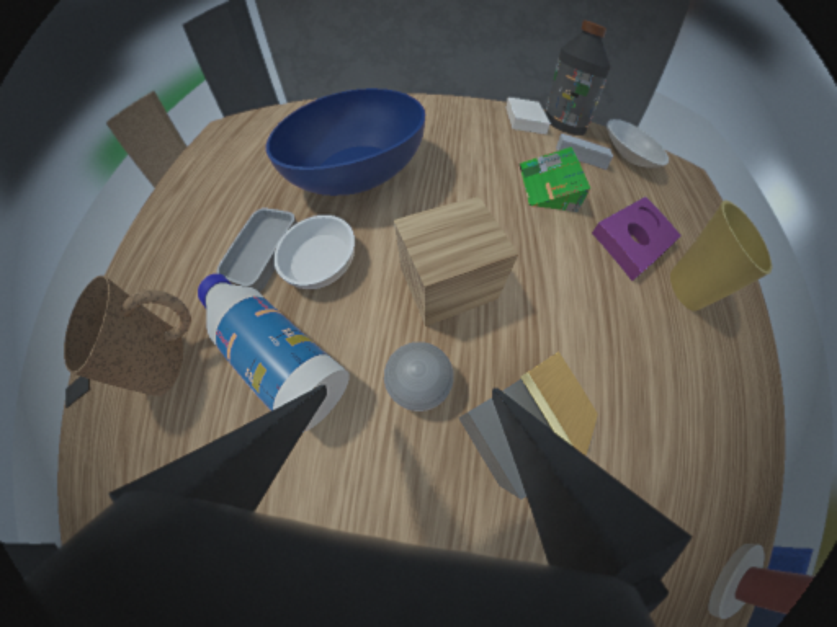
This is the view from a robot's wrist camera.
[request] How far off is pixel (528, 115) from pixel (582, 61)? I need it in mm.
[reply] 108 millimeters
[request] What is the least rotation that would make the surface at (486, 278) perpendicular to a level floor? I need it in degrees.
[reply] 0°
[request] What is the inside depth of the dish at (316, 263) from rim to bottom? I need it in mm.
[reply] 17 millimeters
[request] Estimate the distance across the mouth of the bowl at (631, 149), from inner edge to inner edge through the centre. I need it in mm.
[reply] 93 millimeters
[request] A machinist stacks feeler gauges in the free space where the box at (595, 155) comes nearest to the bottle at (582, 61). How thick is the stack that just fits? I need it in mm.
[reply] 51 millimeters
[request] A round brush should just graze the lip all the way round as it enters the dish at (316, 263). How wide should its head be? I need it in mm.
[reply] 63 millimeters
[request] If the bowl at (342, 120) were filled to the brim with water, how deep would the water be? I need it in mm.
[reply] 60 millimeters
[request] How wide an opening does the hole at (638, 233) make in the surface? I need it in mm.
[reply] 28 millimeters
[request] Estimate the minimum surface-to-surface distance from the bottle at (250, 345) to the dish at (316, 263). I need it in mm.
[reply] 21 millimeters
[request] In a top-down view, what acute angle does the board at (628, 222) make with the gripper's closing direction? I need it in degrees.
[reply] 31°
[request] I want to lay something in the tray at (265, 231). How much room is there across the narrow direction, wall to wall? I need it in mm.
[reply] 50 millimeters
